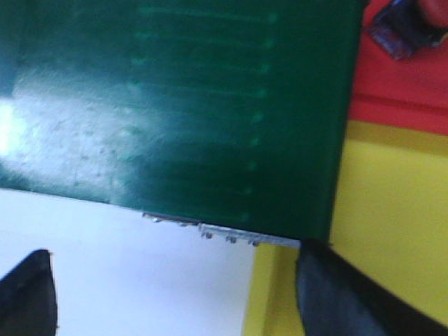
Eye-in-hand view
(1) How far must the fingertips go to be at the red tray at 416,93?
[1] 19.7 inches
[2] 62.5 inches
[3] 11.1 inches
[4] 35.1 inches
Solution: 3
